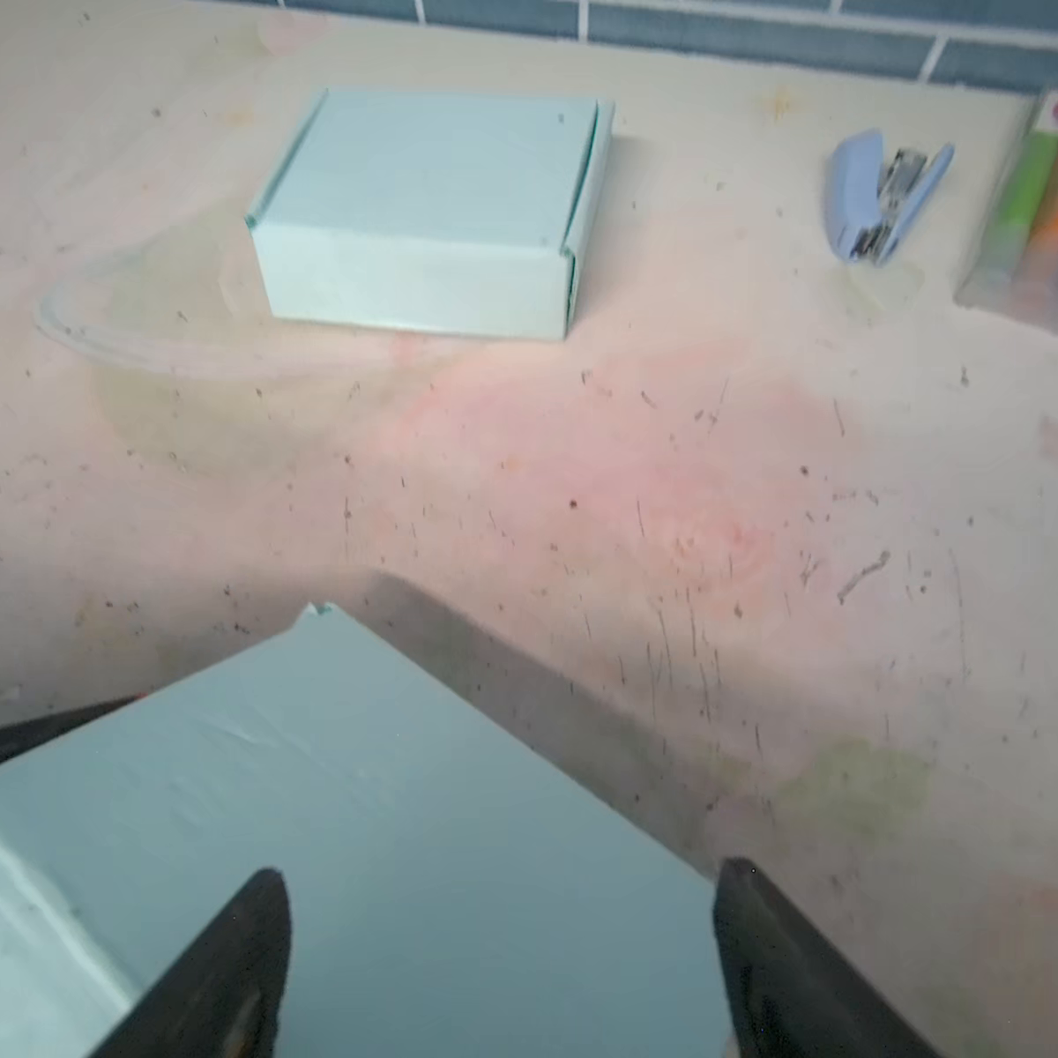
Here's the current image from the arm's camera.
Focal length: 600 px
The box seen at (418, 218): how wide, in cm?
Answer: Roughly 15.8cm
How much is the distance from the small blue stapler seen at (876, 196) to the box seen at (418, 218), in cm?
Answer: Roughly 21.1cm
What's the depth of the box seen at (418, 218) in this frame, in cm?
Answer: Roughly 26.8cm
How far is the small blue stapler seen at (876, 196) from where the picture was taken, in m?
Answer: Roughly 0.275m
